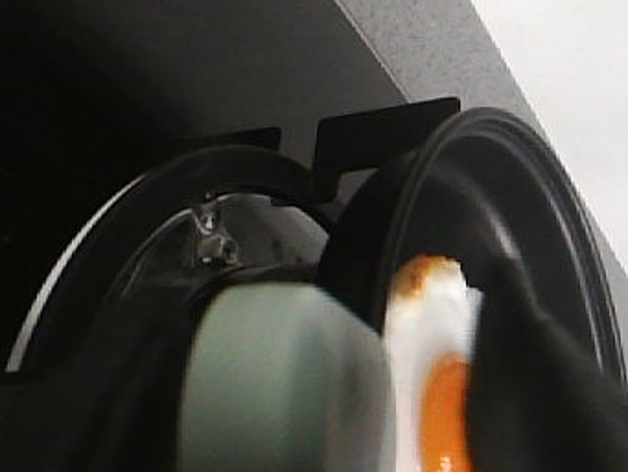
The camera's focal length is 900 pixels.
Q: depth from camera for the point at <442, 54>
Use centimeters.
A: ~42.8 cm.
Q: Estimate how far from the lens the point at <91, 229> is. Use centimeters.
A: ~21.5 cm.
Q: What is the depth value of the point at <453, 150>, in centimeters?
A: ~24.0 cm.
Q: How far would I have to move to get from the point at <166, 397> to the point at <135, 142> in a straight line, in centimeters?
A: ~15.5 cm.
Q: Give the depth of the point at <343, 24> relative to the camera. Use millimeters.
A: ~345 mm.
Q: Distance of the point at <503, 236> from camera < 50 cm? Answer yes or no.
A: Yes.
